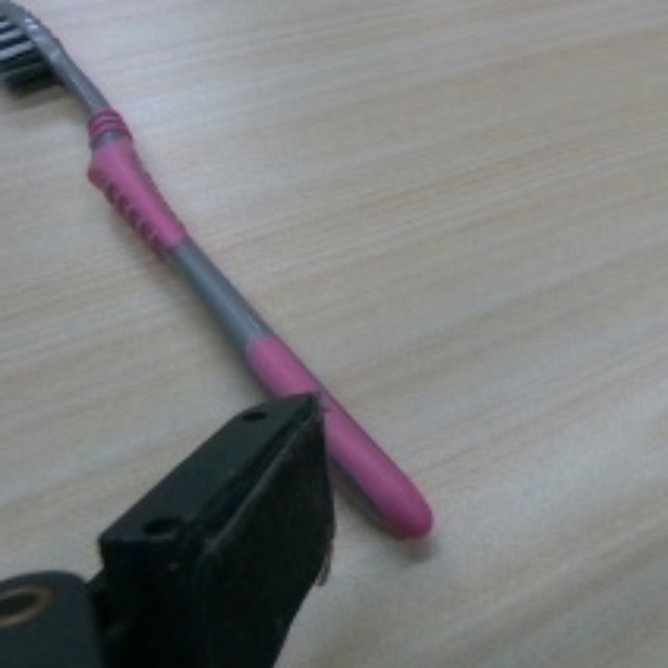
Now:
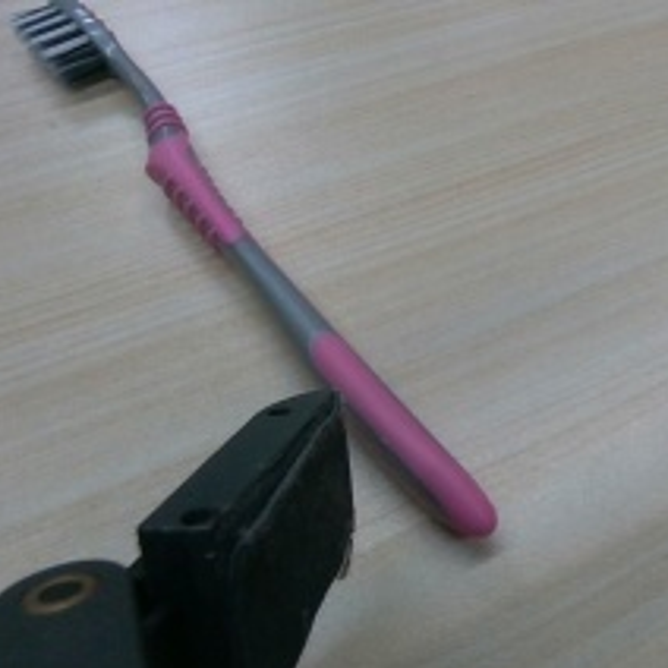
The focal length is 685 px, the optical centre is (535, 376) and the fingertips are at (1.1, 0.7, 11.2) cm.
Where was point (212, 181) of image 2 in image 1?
[156, 187]
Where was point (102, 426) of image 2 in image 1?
[32, 430]
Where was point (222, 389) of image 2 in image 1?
[159, 392]
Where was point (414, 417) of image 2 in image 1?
[353, 421]
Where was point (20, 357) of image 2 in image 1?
out of view
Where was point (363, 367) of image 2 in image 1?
[303, 371]
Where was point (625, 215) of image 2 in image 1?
[571, 223]
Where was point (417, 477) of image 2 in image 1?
[355, 480]
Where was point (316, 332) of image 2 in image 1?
[255, 336]
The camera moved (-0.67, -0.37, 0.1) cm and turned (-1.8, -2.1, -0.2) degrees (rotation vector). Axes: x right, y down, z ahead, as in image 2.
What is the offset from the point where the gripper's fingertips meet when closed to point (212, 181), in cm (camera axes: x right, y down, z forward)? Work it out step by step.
Match in image 1: (156, 187)
Lens distortion: small
Without the rotation = (156, 187) rotated by (1.8, 2.1, 0.2) degrees = (186, 166)
Parallax in x = 186 - 212 = -26 px
Pixels from centre = 186 - 535 = -349 px
Depth = (focal length × move right - pixels from centre × move ahead) / parallax = (685 × (-0.67) - (-349) × 0.1) / (-26) = (-458.95 - (-34.9)) / (-26) = -424.05 / (-26) = 16.3 cm
Right of the camera = (x - centre x) × depth / focal length = (212 - 535) × 16.3 / 685 = -7.7 cm
Down from the camera = (y - centre y) × depth / focal length = (181 - 376) × 16.3 / 685 = -4.6 cm
From the fingertips = (right, down, depth) - fingertips = (-7.7, -4.6, 16.3) - (1.1, 0.7, 11.2) = (-8.8, -5.3, 5.1) cm
Is that point where the fingertips would close? no
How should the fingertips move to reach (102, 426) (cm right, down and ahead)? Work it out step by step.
Match in image 1: (32, 430)
Lens distortion: small
Without the rotation = (32, 430) rotated by (1.8, 2.1, 0.2) degrees = (70, 406)
Parallax in x = 70 - 102 = -32 px
Pixels from centre = 70 - 535 = -465 px
Depth = (focal length × move right - pixels from centre × move ahead) / parallax = (685 × (-0.67) - (-465) × 0.1) / (-32) = (-458.95 - (-46.5)) / (-32) = -412.45 / (-32) = 12.9 cm
Right of the camera = (x - centre x) × depth / focal length = (102 - 535) × 12.9 / 685 = -8.2 cm
Down from the camera = (y - centre y) × depth / focal length = (426 - 376) × 12.9 / 685 = 0.9 cm
From the fingertips = (right, down, depth) - fingertips = (-8.2, 0.9, 12.9) - (1.1, 0.7, 11.2) = (-9.3, 0.2, 1.7) cm
Is that point where the fingertips would close? no
